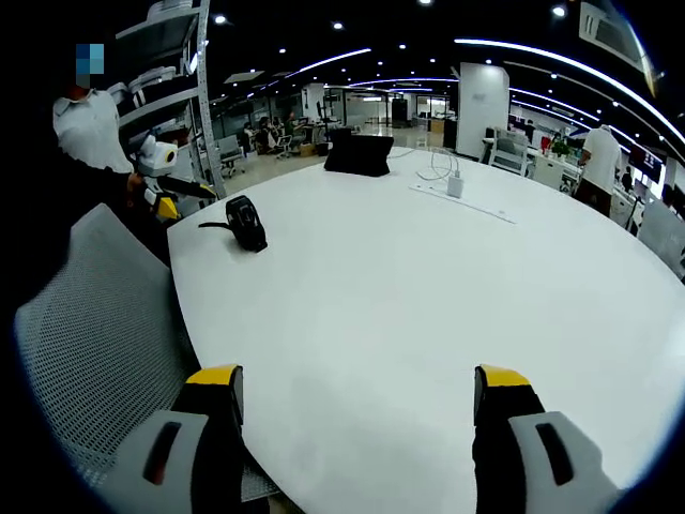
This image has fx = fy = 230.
**Question:** nearer the camera? the surface at (x=237, y=258) or the surface at (x=501, y=375)
**Answer:** surface at (x=501, y=375)

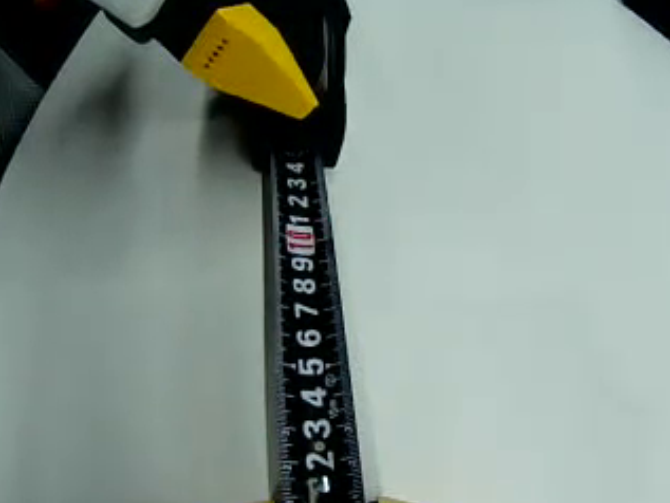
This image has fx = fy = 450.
**Question:** nearer the camera? the surface at (x=104, y=389) or the surface at (x=125, y=45)
**Answer:** surface at (x=104, y=389)

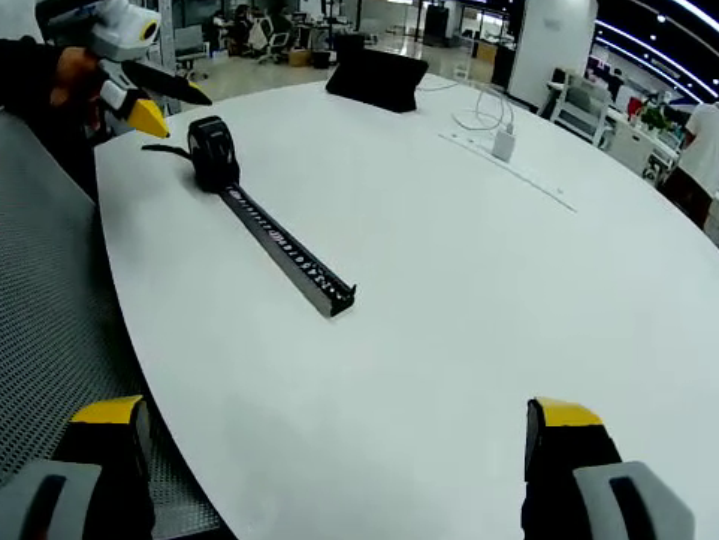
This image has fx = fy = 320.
**Question:** nearer the camera? the surface at (x=277, y=516) or the surface at (x=174, y=219)
**Answer:** surface at (x=277, y=516)

